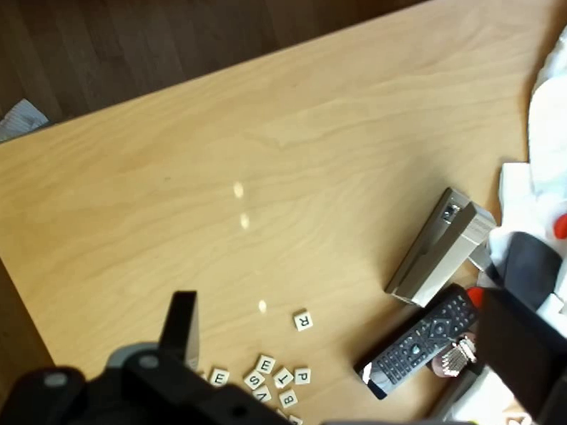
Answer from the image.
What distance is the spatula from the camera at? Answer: Roughly 26.4 inches from the viewpoint.
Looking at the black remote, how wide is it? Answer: Approximately 2.1 inches.
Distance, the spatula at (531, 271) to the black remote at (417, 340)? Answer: Close to 7.5 inches.
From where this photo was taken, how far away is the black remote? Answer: Maybe 24.1 inches.
